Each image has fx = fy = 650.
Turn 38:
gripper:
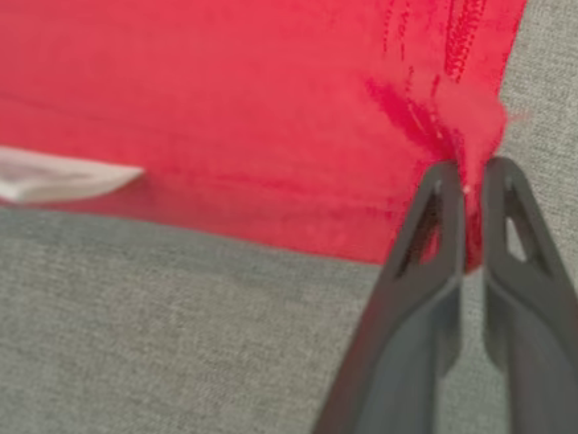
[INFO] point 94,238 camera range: 8 inches
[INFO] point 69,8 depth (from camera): 8 inches
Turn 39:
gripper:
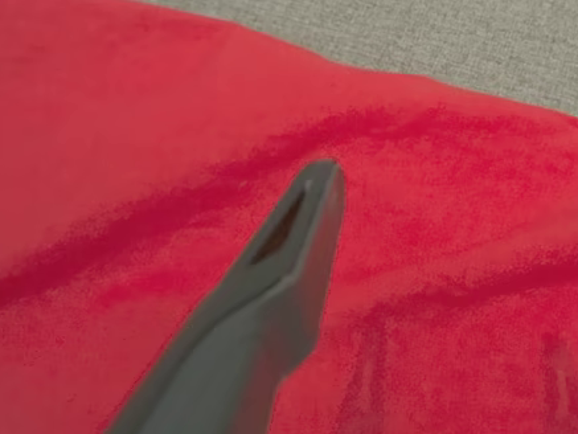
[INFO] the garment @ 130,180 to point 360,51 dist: 3 inches
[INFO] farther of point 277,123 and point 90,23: point 90,23
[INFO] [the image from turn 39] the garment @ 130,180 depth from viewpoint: 8 inches
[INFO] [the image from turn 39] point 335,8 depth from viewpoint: 9 inches
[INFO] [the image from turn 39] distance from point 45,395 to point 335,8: 6 inches
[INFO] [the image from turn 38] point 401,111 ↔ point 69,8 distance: 4 inches
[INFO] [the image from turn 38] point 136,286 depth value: 8 inches
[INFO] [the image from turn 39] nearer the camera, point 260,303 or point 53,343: point 260,303
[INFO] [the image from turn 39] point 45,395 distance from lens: 8 inches
